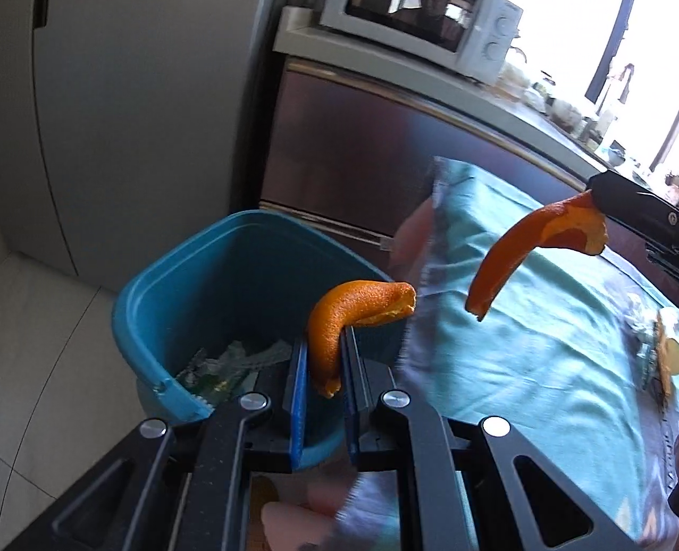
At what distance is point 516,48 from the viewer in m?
0.747

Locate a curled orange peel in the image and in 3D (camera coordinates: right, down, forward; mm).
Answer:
(343, 319), at (2, 16, 119)

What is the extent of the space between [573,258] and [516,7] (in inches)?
23.68

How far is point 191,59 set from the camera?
367 mm

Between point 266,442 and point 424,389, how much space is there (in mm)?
121

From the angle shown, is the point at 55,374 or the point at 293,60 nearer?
the point at 293,60

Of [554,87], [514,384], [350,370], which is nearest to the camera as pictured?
[350,370]

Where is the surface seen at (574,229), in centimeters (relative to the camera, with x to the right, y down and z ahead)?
(9.6, -1.7, 10.7)

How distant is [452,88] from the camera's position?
1.556 ft

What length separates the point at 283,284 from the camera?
1.002ft

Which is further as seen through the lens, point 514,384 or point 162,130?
point 162,130

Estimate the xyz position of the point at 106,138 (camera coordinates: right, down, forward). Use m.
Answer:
(-0.423, -0.244, 0.445)

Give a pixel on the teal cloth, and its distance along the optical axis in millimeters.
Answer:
[531, 347], 201 millimeters

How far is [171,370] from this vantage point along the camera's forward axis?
277 mm

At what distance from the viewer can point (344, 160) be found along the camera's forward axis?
582mm

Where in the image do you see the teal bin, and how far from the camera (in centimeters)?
(212, 251), 26.2 centimeters

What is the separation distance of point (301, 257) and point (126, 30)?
0.462 m

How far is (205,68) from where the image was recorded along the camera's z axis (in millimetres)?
380

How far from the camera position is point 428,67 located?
540 millimetres

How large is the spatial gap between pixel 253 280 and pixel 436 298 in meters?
0.174
